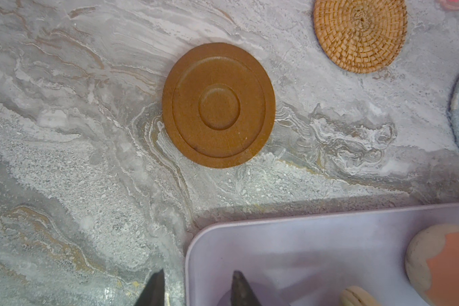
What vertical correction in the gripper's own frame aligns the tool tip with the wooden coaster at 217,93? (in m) Up 0.038 m.
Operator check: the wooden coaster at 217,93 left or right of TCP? Right.
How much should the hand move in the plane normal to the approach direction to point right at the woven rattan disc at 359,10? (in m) Right 0.169 m, up 0.106 m.
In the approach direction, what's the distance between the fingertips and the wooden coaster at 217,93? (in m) 0.155 m.
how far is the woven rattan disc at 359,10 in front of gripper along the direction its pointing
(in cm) 21.3 cm.
